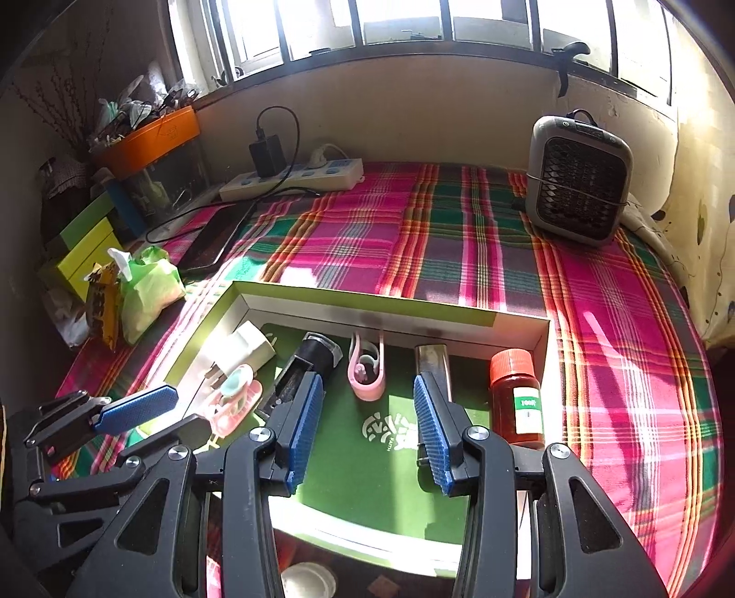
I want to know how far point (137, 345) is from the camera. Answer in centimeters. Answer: Point (137, 345) has a depth from the camera of 23.3 centimeters.
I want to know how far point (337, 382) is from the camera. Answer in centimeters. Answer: Point (337, 382) has a depth from the camera of 18.0 centimeters.
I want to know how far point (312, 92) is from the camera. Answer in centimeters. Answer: Point (312, 92) has a depth from the camera of 37.2 centimeters.
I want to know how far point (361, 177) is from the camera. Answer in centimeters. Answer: Point (361, 177) has a depth from the camera of 40.3 centimeters.
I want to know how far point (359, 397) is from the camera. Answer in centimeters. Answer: Point (359, 397) has a depth from the camera of 16.7 centimeters.
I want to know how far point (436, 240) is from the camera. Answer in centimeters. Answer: Point (436, 240) has a depth from the camera of 27.1 centimeters.
